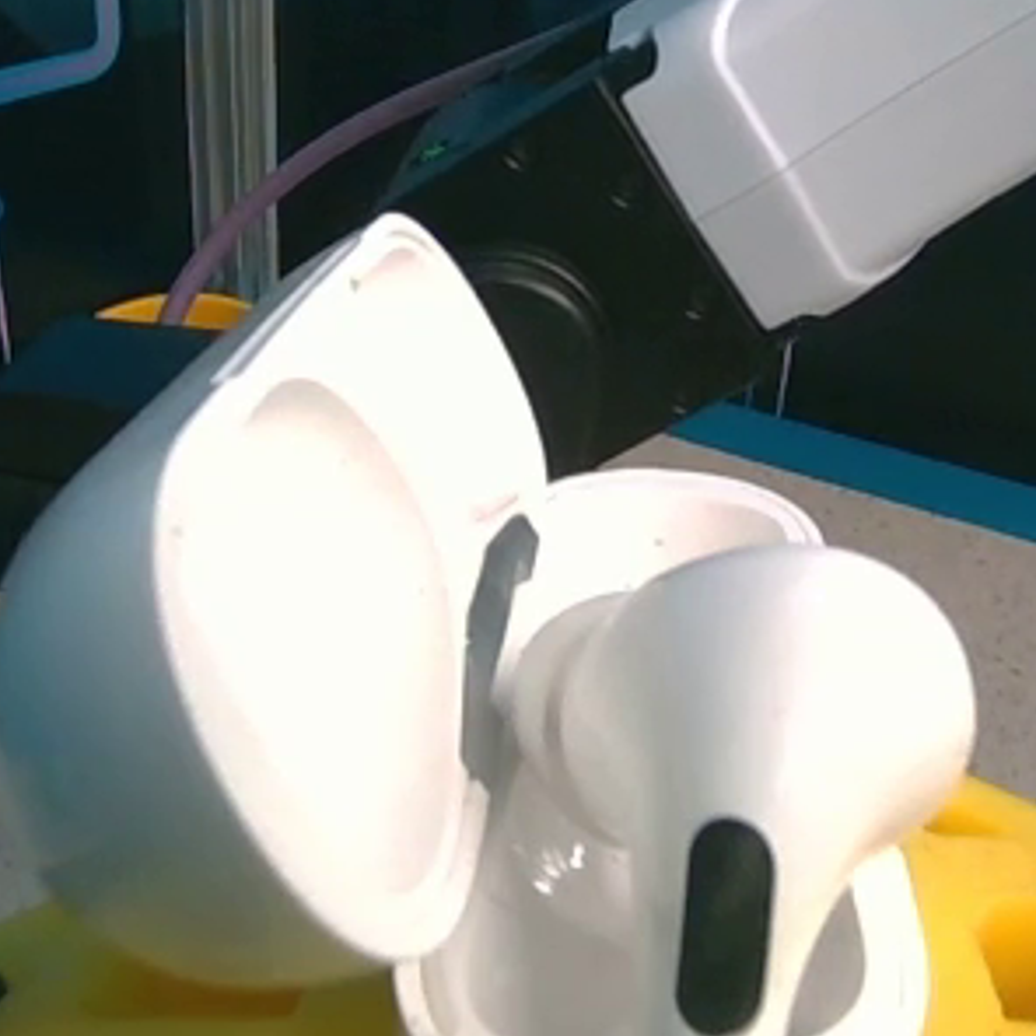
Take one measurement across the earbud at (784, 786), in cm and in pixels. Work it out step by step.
True size ≈ 1.6 cm
Opposite edges: (621, 848), (975, 715)
Size in the image = sqrt((975 - 621)^2 + (848 - 715)^2) = 378 px
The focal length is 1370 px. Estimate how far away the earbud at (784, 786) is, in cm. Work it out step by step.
Distance from the camera = focal length * true size / size in the image = 1370 * 1.6 / 378 = 5.8 cm
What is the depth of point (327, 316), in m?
0.073
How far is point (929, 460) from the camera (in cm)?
73.6
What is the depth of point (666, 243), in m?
0.214
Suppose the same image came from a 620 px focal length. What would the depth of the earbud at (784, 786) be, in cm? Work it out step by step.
Distance from the camera = focal length * true size / size in the image = 620 * 1.6 / 378 = 2.6 cm
